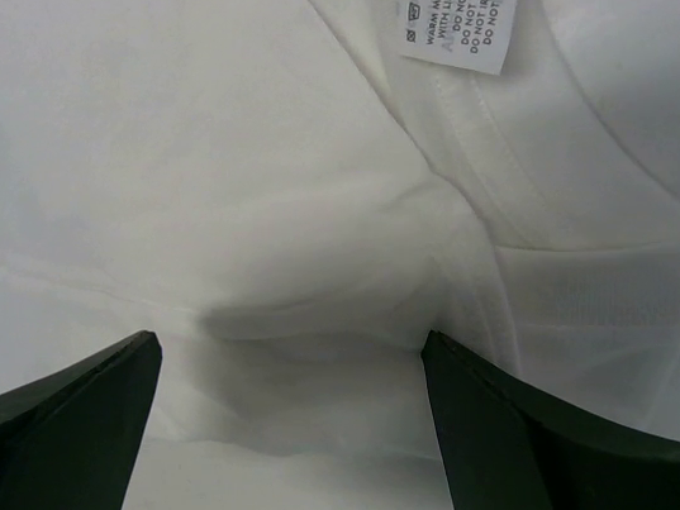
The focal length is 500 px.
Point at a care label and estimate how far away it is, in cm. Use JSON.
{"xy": [457, 22], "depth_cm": 11.6}
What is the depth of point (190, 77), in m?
0.144
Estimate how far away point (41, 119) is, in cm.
16.7
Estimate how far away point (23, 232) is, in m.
0.189
